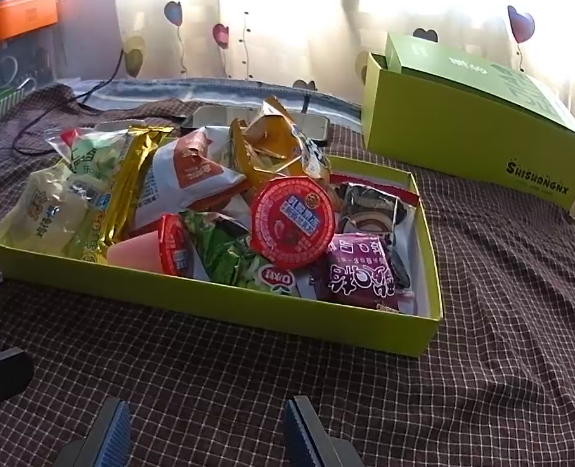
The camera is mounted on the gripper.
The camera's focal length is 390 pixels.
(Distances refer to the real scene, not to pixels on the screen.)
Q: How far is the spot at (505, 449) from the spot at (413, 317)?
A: 9.1 centimeters or so.
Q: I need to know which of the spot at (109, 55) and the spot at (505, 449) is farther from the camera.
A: The spot at (109, 55), it's more distant.
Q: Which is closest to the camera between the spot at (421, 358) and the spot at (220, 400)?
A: the spot at (220, 400)
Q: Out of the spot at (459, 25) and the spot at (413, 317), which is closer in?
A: It looks like the spot at (413, 317) is nearer.
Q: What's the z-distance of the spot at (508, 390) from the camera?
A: I'd estimate 18.2 centimeters.
